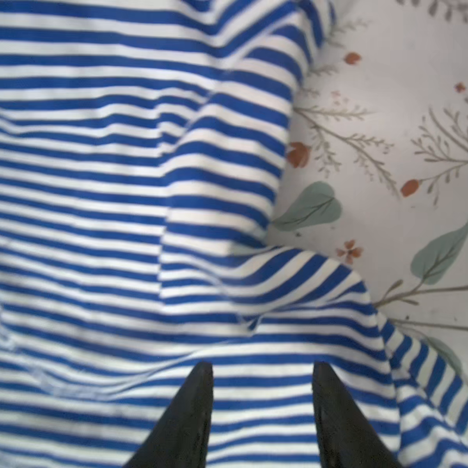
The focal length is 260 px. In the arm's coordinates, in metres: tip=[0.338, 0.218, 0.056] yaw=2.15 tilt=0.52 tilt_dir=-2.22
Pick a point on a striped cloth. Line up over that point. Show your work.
Striped cloth: at (90, 132)
Spot straight below the gripper: (272, 342)
Gap right in the picture: about -0.096 m
Gap up in the picture: about 0.098 m
Picture right, in the arm's axes = (cos(yaw), sin(yaw)) = (cos(2.15), sin(2.15)) = (-0.547, 0.837)
Picture up, in the arm's axes = (-sin(yaw), cos(yaw)) = (-0.837, -0.547)
Move = gap right * picture right + gap up * picture up = -0.096 * (-0.547, 0.837) + 0.098 * (-0.837, -0.547) = (-0.030, -0.134) m
Target = tip + move = (0.338, 0.218) + (-0.030, -0.134) = (0.308, 0.084) m
Distance to move = sqrt((-0.030)^2 + (-0.134)^2) = 0.137 m
Already lined up (within 0.02 m)? 0.137 >= 0.02, so no
